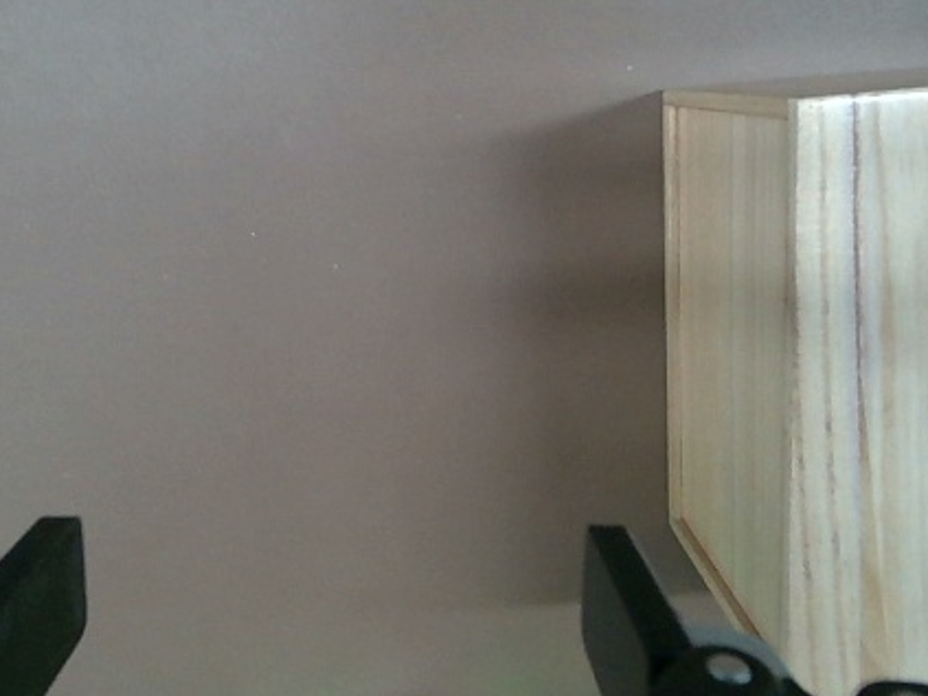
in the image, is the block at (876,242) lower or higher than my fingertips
higher
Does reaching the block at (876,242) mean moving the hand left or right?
right
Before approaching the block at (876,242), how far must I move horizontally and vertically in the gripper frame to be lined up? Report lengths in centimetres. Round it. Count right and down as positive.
25, -4
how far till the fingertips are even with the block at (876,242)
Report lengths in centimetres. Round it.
26
